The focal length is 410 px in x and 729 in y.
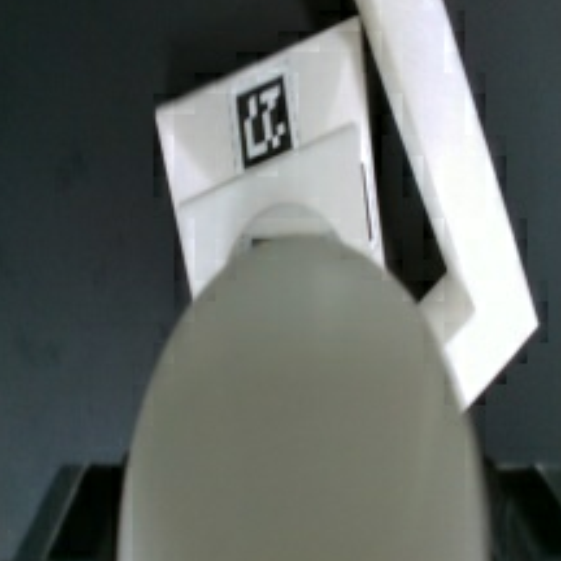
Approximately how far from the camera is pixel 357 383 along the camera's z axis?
2.54 inches

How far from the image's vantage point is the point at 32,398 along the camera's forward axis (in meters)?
0.204

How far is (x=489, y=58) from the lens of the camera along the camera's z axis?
17.8 centimetres

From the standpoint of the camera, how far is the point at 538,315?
200mm

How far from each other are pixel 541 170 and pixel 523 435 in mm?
77

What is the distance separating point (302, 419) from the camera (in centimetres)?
6.4

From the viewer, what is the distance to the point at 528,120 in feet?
0.600

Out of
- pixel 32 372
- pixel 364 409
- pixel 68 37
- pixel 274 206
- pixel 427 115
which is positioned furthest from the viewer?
pixel 32 372

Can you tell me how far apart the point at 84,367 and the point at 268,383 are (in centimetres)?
16.6

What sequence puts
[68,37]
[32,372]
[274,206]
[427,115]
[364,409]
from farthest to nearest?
[32,372] > [68,37] > [427,115] > [274,206] > [364,409]

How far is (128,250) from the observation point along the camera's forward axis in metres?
0.191

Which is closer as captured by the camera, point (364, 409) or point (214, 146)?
point (364, 409)

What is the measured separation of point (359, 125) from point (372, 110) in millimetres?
16

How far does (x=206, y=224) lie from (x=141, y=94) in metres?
0.075

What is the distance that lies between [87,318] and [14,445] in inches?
2.26

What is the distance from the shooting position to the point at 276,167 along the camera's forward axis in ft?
0.407

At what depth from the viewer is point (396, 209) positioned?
189mm

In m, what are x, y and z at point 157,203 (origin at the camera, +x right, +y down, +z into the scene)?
(-0.056, -0.020, 0.188)

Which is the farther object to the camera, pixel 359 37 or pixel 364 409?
pixel 359 37

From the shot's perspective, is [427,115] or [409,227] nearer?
[427,115]

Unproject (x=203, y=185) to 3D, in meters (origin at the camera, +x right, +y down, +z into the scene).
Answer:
(-0.032, -0.022, 0.169)

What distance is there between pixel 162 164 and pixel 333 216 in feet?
0.305

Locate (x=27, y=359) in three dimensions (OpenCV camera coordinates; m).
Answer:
(-0.123, 0.022, 0.201)
